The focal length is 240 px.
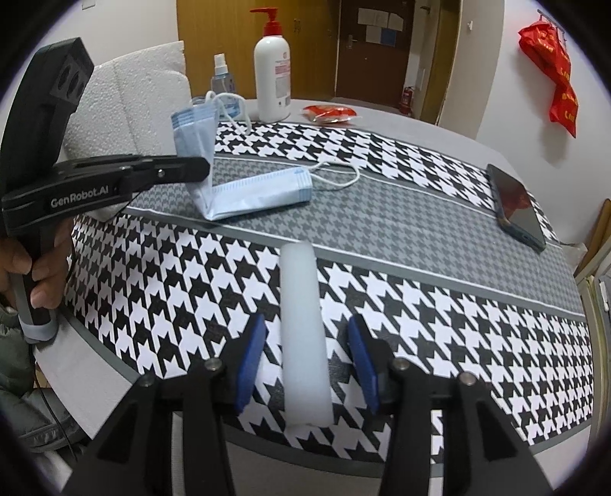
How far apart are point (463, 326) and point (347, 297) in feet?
0.274

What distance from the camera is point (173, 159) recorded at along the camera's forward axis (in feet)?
0.419

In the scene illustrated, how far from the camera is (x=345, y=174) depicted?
0.222m

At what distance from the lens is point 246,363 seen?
0.080m

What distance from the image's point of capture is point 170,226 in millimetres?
178

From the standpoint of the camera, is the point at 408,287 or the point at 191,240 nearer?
the point at 408,287

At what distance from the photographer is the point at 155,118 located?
18.5cm

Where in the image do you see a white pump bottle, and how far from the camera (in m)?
(271, 82), 0.263 m

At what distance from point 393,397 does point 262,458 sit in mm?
75

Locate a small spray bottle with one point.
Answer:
(221, 78)

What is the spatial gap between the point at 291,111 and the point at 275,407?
42.5 centimetres

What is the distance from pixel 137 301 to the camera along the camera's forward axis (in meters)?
0.133

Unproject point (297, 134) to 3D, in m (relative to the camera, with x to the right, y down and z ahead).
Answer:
(-0.012, -0.171, 0.287)

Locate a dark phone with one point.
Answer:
(516, 207)

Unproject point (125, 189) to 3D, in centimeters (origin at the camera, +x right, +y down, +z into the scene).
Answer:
(-9.3, -3.6, 9.0)

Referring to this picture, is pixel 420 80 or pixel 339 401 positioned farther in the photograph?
pixel 420 80

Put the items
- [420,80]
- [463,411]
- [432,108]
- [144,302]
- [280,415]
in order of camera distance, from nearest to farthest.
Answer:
[463,411] → [280,415] → [144,302] → [432,108] → [420,80]

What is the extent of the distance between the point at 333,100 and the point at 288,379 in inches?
147.67

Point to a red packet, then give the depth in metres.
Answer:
[330,113], 0.294 metres

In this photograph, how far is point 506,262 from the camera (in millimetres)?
159

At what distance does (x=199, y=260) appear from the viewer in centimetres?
15.6
